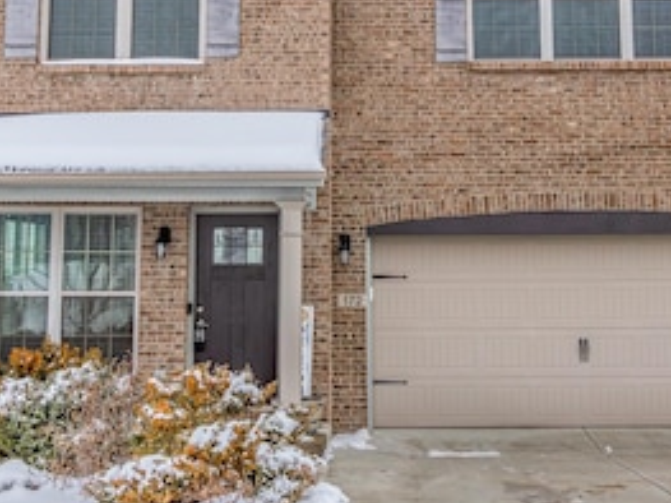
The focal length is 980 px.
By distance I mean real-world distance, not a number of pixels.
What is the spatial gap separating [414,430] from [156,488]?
16.2ft

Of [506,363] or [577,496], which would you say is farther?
[506,363]

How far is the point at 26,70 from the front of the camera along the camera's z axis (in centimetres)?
1109

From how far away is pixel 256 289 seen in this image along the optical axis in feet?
36.4

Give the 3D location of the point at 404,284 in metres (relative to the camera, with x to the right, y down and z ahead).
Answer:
(0.83, 0.38, 11.74)

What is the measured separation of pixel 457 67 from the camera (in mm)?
11582

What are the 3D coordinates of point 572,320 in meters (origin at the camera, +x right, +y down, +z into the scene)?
(2.82, 0.80, 11.69)

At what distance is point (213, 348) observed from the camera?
36.1 ft

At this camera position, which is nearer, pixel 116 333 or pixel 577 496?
pixel 577 496

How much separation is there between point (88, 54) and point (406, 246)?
4.35 metres

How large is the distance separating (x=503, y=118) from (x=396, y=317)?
8.84 ft

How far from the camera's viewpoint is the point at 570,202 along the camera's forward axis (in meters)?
11.5

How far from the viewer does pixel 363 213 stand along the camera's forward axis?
11575 mm

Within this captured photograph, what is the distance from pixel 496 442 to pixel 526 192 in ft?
9.44

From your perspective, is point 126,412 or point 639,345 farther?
point 639,345

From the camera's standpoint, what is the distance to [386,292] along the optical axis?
11739 millimetres

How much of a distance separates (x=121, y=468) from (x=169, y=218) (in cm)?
391

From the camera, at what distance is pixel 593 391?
11712 millimetres

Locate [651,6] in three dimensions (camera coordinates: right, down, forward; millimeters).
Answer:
(3863, -2987, 11618)

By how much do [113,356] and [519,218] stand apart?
4.86m

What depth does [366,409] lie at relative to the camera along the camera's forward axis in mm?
11642
